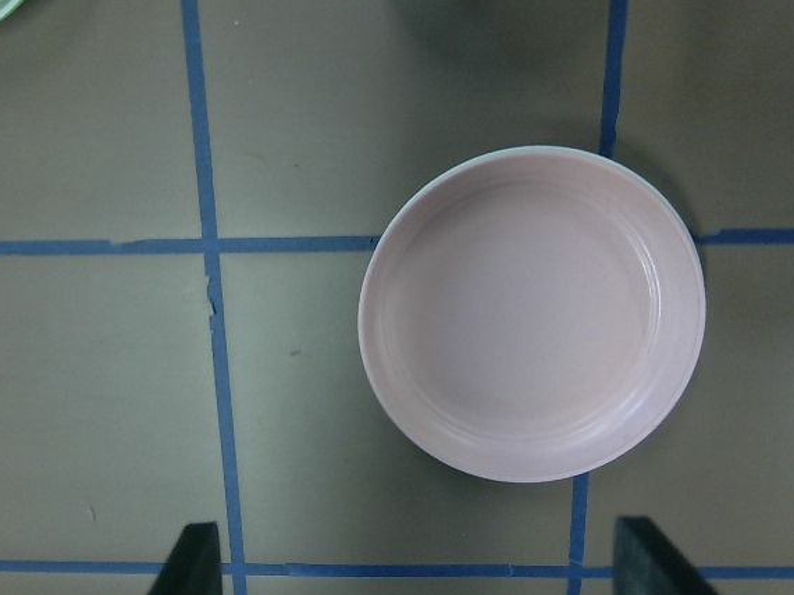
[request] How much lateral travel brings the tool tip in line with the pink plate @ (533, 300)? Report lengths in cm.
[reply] Right 9.0 cm.
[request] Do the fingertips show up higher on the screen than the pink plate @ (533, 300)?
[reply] No.
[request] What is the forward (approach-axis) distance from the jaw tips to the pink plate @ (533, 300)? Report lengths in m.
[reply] 0.240 m.
